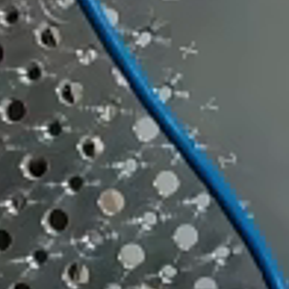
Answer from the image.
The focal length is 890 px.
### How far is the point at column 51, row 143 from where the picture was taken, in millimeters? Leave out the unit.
313

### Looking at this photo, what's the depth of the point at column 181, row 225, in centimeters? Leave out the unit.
31.1

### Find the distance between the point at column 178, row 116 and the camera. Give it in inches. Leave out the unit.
12.3

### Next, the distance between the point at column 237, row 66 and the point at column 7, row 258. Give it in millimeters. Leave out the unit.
102

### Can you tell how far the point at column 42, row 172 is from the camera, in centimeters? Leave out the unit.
31.8

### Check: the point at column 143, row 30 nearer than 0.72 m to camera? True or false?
True

